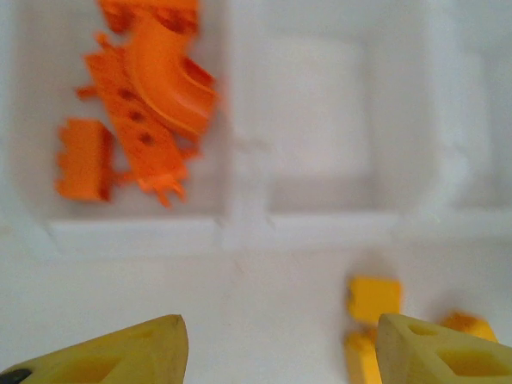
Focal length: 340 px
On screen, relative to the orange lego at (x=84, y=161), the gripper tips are lower.
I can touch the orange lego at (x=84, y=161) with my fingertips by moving 0.114 m left, 0.011 m up and 0.117 m forward.
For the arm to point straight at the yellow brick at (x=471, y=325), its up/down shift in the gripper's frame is 0.118 m down.
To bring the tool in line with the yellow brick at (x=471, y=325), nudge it right.
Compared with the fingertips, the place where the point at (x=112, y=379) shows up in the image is lower.
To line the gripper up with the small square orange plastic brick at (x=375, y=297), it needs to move 0.069 m right.
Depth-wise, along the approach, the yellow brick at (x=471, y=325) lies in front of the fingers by 0.121 m.
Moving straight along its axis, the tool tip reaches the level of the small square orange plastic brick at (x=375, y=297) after 0.120 m.
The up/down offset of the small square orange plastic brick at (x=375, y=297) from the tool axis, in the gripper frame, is 0.091 m down.
